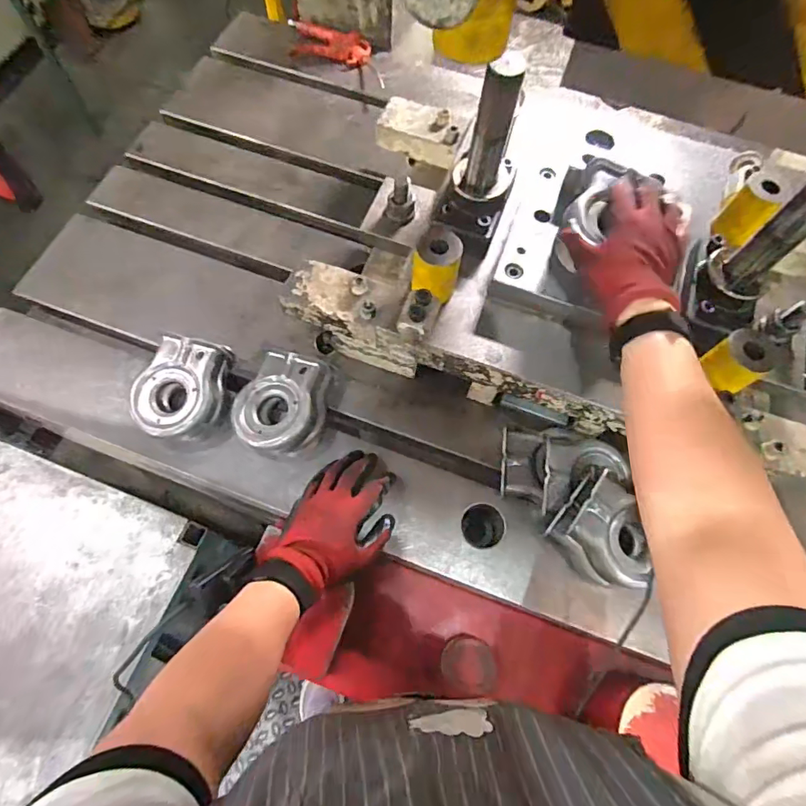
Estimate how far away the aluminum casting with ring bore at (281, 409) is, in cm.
59.6
